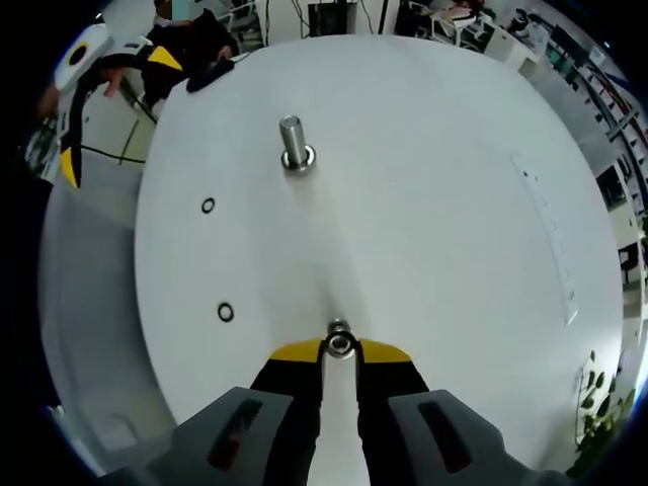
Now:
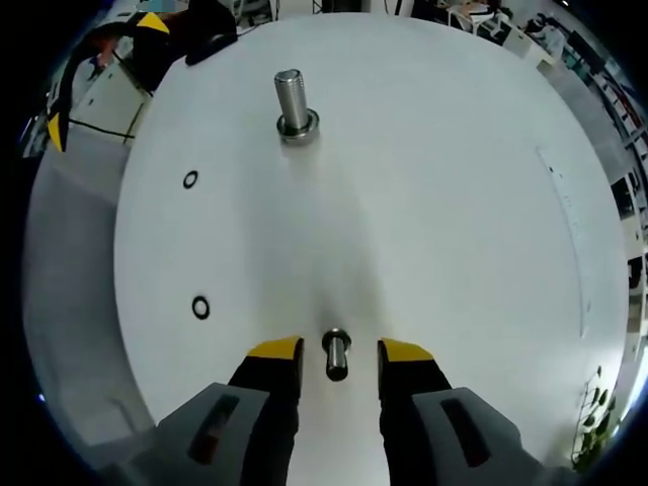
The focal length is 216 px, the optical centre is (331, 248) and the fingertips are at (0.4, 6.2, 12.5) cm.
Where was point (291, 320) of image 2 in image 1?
[302, 323]
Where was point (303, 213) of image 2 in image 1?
[306, 233]
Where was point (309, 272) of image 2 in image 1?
[312, 282]
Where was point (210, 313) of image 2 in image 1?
[234, 317]
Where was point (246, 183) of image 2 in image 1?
[257, 209]
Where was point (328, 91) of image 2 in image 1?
[321, 116]
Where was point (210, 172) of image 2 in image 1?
[222, 197]
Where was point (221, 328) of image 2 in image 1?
[243, 329]
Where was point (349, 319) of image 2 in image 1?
[350, 320]
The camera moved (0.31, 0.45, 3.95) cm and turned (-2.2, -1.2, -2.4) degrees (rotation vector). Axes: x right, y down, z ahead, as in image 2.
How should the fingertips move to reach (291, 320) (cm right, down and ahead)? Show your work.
Match in image 1: (302, 323)
Lens distortion: small
Without the rotation = (302, 323) rotated by (2.2, 1.2, 2.4) degrees = (304, 312)
Disparity in x = 304 − 291 = 13 px
Pixels from centre = 304 − 331 = -27 px
Depth = (focal length × move right − pixels from centre × move ahead) / disparity = (216 × 0.31 − (-27) × 3.95) / 13 = (66.96 − (-106.65)) / 13 = 173.61 / 13 = 13.4 cm
Right of the camera ≈ -2.6 cm
Down from the camera ≈ 4.7 cm
From the fingertips = (right, down, depth) − fingertips = (-2.6, 4.7, 13.4) − (0.4, 6.2, 12.5) = (-3.0, -1.5, 0.9) cm
Would closing now pinch that exact spot? maybe
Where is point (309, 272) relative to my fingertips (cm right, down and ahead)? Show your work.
Match in image 1: (312, 282)
Lens distortion: small
Without the rotation = (312, 282) rotated by (2.2, 1.2, 2.4) degrees = (315, 273)
Disparity in x = 315 − 309 = 6 px, too small to triangulate
Depth by eye ≈ 14.6 cm
Right of the camera = (x − centre x) × depth / focal length = (309 − 331) × 14.6 / 216 = -1.5 cm
Down from the camera = (y − centre y) × depth / focal length = (272 − 248) × 14.6 / 216 = 1.6 cm
From the fingertips = (right, down, depth) − fingertips = (-1.5, 1.6, 14.6) − (0.4, 6.2, 12.5) = (-1.9, -4.6, 2.1) cm
Would closing now pinch that exact spot? no
